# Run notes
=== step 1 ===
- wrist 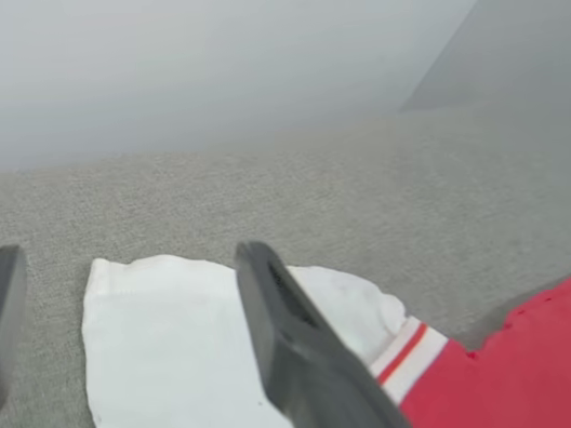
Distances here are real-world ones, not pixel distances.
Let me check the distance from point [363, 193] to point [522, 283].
0.115 m
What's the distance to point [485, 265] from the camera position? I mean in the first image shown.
0.406 m
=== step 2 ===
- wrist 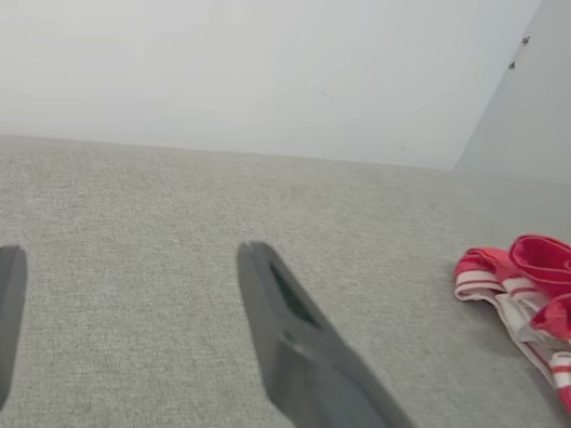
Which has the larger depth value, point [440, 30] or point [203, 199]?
Point [440, 30]
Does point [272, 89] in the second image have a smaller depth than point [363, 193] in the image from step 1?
No
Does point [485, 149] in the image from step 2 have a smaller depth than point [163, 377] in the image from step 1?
No
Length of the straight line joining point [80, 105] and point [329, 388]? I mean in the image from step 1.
0.424 m
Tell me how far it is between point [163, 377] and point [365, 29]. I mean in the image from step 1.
0.462 m
